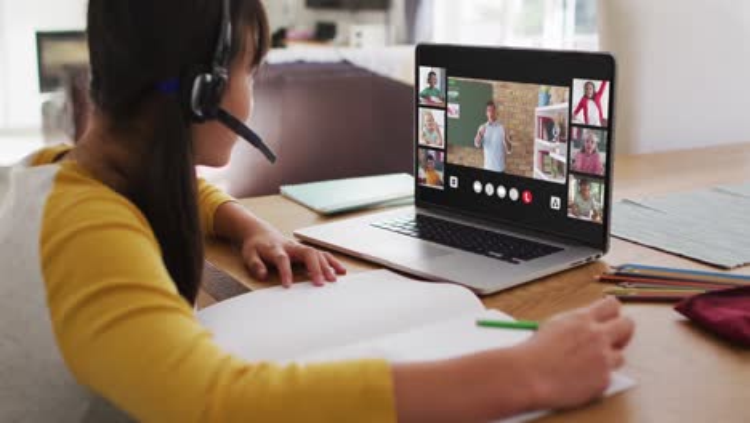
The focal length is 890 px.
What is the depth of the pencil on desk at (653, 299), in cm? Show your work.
Endpoints: (617, 298), (687, 298)
Real size ≈ 7.5 cm
Size in pixels = 687 - 617 = 70 px
Depth = focal length * real size / size in pixels = 890 * 7.5 / 70 = 95.4 cm
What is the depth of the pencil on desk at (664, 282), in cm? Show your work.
Endpoints: (597, 276), (741, 285)
Real size ≈ 15.8 cm
Size in pixels = sqrt((741 - 597)^2 + (285 - 276)^2) = 144 px
Depth = focal length * real size / size in pixels = 890 * 15.8 / 144 = 97.7 cm
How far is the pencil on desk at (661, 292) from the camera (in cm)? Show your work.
Endpoints: (605, 291), (705, 291)
Real size ≈ 10.8 cm
Size in pixels = 705 - 605 = 100 px
Depth = focal length * real size / size in pixels = 890 * 10.8 / 100 = 96.1 cm
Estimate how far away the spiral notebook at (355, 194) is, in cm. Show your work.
Endpoints: (280, 193), (414, 179)
Real size ≈ 21.6 cm
Size in pixels = sqrt((414 - 280)^2 + (193 - 179)^2) = 135 px
Depth = focal length * real size / size in pixels = 890 * 21.6 / 135 = 142.4 cm
